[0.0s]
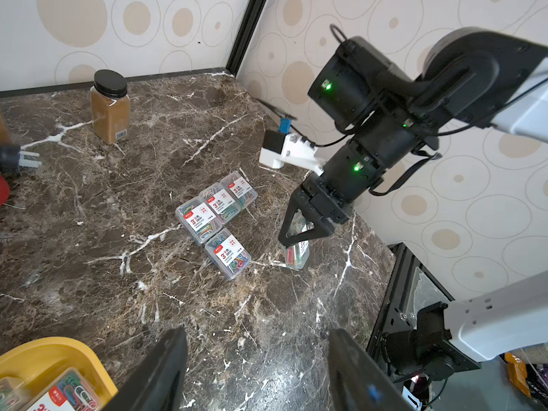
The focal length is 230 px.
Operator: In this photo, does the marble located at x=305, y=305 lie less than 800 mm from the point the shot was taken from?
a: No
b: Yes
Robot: b: Yes
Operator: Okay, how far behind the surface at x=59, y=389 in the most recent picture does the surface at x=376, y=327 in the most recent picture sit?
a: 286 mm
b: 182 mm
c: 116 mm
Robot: a: 286 mm
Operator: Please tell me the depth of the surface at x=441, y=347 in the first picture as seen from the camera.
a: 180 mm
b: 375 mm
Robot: b: 375 mm
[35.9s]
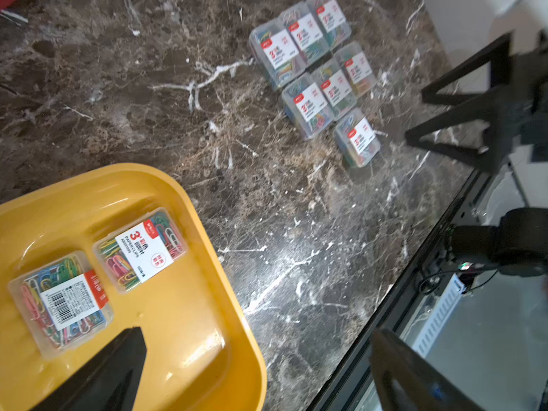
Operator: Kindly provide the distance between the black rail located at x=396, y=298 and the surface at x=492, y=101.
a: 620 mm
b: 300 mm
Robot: b: 300 mm
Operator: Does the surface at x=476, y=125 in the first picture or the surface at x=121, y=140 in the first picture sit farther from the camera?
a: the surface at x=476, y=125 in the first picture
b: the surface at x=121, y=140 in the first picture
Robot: b: the surface at x=121, y=140 in the first picture
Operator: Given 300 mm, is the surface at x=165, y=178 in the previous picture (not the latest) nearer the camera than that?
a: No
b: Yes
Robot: a: No
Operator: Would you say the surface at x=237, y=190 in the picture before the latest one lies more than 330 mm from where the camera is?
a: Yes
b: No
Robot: a: Yes
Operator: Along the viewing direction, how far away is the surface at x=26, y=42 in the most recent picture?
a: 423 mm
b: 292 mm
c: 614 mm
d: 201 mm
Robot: d: 201 mm
